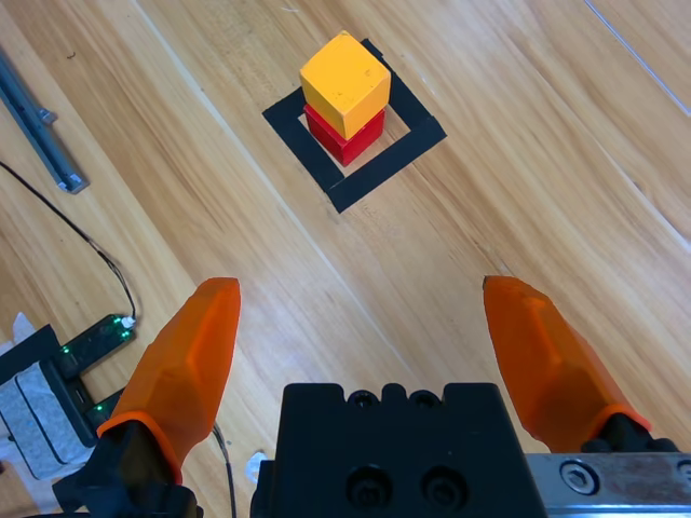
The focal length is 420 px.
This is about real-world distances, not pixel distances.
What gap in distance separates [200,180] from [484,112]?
225 mm

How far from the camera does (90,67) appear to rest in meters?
0.341

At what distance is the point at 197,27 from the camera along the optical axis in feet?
1.119

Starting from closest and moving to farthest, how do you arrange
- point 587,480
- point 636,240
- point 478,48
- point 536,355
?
point 587,480 < point 536,355 < point 636,240 < point 478,48

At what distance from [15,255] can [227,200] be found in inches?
6.77

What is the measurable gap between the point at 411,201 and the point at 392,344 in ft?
0.354

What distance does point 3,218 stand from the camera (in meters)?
0.330

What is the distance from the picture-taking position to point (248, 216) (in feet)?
1.059

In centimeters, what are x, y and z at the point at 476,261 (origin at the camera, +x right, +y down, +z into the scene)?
(9.7, -0.5, 31.2)

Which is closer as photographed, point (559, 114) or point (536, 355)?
point (536, 355)

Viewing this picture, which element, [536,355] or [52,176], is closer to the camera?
[536,355]

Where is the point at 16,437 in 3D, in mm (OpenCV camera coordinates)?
(-230, 119, 293)

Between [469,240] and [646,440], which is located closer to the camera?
[646,440]

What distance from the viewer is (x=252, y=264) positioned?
31.9cm

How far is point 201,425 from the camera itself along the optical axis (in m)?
0.105

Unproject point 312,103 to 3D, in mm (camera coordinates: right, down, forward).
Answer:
(-21, -107, 274)

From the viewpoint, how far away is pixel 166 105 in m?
0.335

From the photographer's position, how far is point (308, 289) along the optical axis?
315mm

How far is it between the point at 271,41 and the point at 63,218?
21.5 centimetres

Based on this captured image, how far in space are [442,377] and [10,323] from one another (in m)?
0.329

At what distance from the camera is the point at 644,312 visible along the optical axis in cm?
30.3

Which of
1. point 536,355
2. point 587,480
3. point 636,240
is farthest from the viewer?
point 636,240

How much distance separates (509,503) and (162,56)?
1.268 feet
